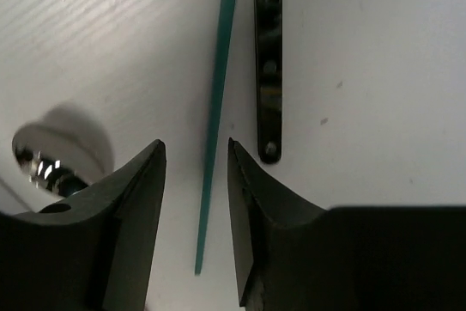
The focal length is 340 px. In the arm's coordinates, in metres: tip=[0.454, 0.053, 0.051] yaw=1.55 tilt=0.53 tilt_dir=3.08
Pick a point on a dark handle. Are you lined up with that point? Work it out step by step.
Dark handle: pixel (269, 72)
Spot straight below the gripper: (197, 119)
Error right in the picture ≈ 0.035 m
Error up in the picture ≈ 0.028 m
Picture right, in the arm's axes = (cos(yaw), sin(yaw)) = (cos(1.55), sin(1.55)) = (0.021, 1.000)
Picture up, in the arm's axes = (-sin(yaw), cos(yaw)) = (-1.000, 0.021)
Move = error right × picture right + error up × picture up = 0.035 × (0.021, 1.000) + 0.028 × (-1.000, 0.021) = (-0.027, 0.036) m
Goal = tip + move = (0.454, 0.053) + (-0.027, 0.036) = (0.427, 0.089) m
Length of the move = √((-0.027)² + 0.036²) = 0.045 m
Lined up (within 0.02 m)? 0.045 ≥ 0.02, so no
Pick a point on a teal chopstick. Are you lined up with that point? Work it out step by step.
Teal chopstick: pixel (221, 46)
Spot straight below the gripper: (197, 119)
Error right in the picture ≈ 0.012 m
Error up in the picture ≈ 0.039 m
Picture right, in the arm's axes = (cos(yaw), sin(yaw)) = (cos(1.55), sin(1.55)) = (0.021, 1.000)
Picture up, in the arm's axes = (-sin(yaw), cos(yaw)) = (-1.000, 0.021)
Move = error right × picture right + error up × picture up = 0.012 × (0.021, 1.000) + 0.039 × (-1.000, 0.021) = (-0.039, 0.013) m
Goal = tip + move = (0.454, 0.053) + (-0.039, 0.013) = (0.415, 0.066) m
Length of the move = √((-0.039)² + 0.013²) = 0.041 m
Lined up (within 0.02 m)? 0.041 ≥ 0.02, so no
